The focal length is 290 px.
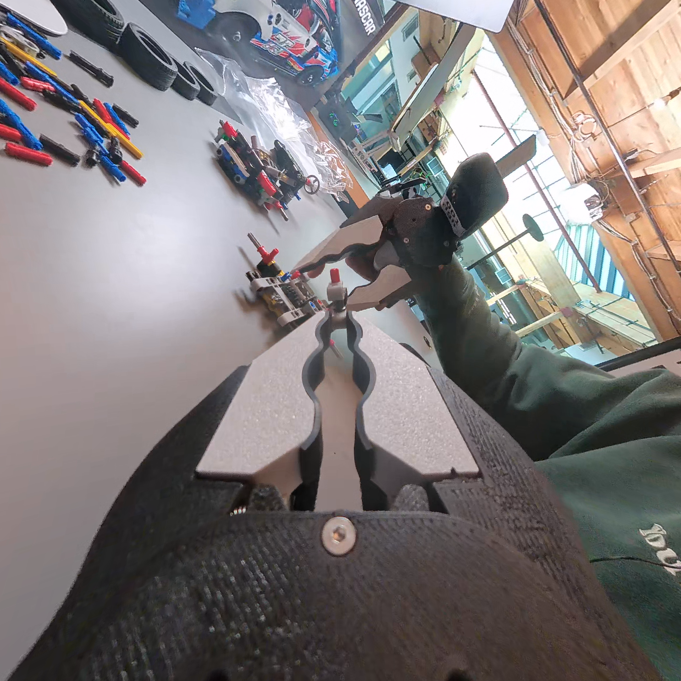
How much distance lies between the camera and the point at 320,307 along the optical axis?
25.3cm

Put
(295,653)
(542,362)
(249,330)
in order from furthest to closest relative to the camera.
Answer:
(542,362), (249,330), (295,653)

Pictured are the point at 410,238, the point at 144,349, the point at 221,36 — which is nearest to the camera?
the point at 144,349

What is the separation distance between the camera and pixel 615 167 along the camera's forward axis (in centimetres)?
382.3

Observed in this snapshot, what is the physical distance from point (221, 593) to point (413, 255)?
0.28m

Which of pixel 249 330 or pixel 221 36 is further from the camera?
pixel 221 36

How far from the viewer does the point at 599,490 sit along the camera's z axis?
0.27 m

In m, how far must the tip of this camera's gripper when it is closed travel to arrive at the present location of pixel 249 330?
0.08

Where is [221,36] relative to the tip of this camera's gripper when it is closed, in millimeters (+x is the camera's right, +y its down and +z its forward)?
(-178, -438, 273)

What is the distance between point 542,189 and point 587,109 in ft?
3.90

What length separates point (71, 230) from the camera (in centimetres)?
13.6

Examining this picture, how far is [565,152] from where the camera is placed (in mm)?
4189

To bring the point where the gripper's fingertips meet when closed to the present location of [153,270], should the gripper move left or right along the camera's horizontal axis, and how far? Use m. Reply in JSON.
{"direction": "left", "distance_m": 0.106}

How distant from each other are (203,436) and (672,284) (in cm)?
626.4

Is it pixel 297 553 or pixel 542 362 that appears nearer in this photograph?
pixel 297 553

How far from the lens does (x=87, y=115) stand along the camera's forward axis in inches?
7.04

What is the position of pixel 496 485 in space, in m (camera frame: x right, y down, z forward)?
(0.034, 0.031, 0.062)

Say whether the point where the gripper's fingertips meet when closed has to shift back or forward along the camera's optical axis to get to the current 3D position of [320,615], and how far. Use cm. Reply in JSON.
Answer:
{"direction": "back", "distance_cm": 11.1}

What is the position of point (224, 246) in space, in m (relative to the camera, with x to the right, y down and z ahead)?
(-0.093, -0.075, 0.229)

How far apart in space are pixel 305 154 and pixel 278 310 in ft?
1.38

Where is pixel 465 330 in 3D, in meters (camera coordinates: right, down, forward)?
(0.170, -0.014, 0.387)

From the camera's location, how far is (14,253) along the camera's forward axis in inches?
4.47

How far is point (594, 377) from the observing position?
14.33 inches

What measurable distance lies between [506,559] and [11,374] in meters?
0.15

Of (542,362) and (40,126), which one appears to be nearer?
(40,126)

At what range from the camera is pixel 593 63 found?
3.45 m

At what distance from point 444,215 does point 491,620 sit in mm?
304
